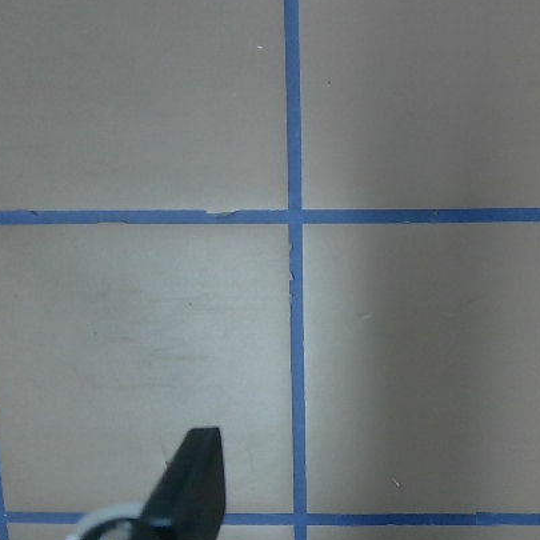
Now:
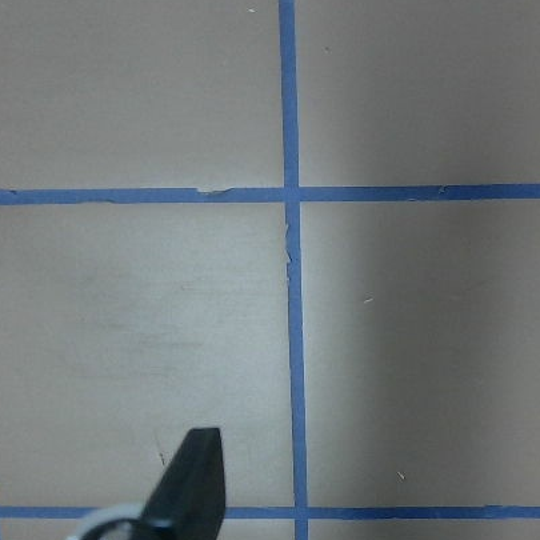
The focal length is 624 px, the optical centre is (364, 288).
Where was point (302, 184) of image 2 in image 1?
[304, 207]
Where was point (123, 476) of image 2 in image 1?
[130, 483]
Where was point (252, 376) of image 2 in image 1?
[255, 388]
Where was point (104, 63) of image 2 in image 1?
[122, 93]
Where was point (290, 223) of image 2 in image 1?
[293, 243]
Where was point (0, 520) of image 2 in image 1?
[10, 525]
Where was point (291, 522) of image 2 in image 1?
[290, 528]
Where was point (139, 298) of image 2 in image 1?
[149, 312]
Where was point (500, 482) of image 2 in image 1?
[490, 490]
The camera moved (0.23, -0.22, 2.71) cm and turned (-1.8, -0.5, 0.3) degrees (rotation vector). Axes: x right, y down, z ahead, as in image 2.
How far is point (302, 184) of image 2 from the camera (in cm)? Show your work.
In image 1: (304, 207)
Lens distortion: small
With the camera's turn undone = (304, 207) rotated by (1.8, 0.5, -0.3) degrees = (309, 187)
Parallax in x = 309 - 302 = 7 px, too small to triangulate
Depth ≈ 41.5 cm
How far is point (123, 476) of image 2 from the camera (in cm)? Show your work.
In image 1: (130, 483)
Lens distortion: small
With the camera's turn undone = (130, 483) rotated by (1.8, 0.5, -0.3) degrees = (139, 462)
Parallax in x = 139 - 123 = 16 px
Pixels from centre = 139 - 364 = -225 px
Depth = (focal length · move right - pixels from centre · move ahead) / parallax = (624 · 0.23 - (-225) · 2.71) / 16 = (143.52 - (-609.75)) / 16 = 753.27 / 16 = 47.1 cm
